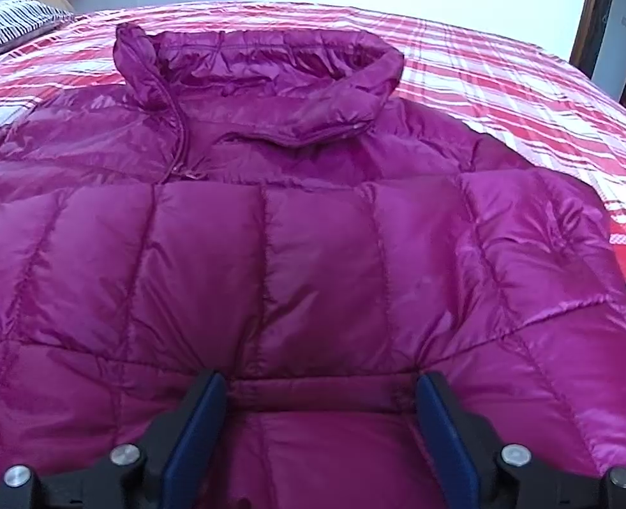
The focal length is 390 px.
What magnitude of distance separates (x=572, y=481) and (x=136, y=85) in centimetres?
28.8

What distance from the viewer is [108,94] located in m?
0.250

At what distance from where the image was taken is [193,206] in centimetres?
14.9

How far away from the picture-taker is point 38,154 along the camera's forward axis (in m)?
0.191

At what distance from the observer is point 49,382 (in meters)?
0.096

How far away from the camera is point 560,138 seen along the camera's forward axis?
1.037 feet

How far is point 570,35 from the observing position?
151.7 cm

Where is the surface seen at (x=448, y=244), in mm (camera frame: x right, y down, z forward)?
(52, -4, 143)

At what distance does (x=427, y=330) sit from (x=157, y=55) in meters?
0.297

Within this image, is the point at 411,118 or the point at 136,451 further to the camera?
the point at 411,118

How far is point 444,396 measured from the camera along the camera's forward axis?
0.296ft

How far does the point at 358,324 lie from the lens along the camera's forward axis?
123 mm

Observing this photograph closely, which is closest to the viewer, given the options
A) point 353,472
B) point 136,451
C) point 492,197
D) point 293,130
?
point 136,451

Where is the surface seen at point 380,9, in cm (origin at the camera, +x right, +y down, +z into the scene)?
(33.5, -126.2, 169.9)

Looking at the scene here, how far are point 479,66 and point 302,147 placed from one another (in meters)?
0.466

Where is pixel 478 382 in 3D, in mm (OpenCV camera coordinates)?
(50, 38, 105)

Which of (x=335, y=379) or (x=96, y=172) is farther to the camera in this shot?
(x=96, y=172)

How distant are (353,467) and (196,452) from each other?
41mm

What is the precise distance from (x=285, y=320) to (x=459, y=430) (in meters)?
0.064

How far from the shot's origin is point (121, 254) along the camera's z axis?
130 millimetres

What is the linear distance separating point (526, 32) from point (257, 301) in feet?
7.251

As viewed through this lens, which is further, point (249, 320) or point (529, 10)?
point (529, 10)

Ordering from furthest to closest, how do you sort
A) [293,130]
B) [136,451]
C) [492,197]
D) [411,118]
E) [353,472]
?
[411,118], [293,130], [492,197], [353,472], [136,451]
